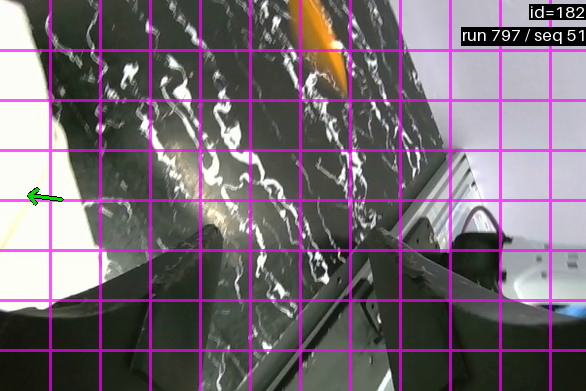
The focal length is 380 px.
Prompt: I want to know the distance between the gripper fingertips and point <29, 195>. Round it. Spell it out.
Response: Nineteen centimetres.

